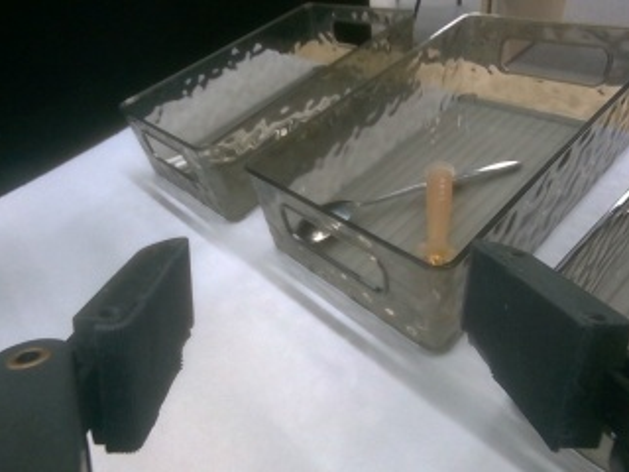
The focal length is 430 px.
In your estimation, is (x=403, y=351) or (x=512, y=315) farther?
(x=403, y=351)

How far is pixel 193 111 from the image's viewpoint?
0.448 metres

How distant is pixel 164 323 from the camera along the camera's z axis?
0.077 meters

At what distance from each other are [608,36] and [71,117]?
2.045 ft

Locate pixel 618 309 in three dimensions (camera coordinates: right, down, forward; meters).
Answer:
(0.166, 0.040, 0.244)

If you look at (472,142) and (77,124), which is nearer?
(472,142)

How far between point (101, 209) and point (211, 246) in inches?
5.85

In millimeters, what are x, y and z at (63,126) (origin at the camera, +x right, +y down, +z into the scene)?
(-360, -157, 590)

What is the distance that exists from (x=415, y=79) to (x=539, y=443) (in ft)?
0.945

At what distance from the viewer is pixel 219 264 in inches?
12.89

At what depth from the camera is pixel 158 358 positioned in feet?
0.244

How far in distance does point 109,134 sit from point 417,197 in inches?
19.61

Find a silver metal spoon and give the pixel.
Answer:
(341, 209)

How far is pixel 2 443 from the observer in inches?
1.82

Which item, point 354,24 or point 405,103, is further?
point 354,24

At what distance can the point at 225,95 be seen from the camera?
1.537 ft

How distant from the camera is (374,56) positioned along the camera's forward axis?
0.396 metres

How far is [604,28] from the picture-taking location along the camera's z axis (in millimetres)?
319
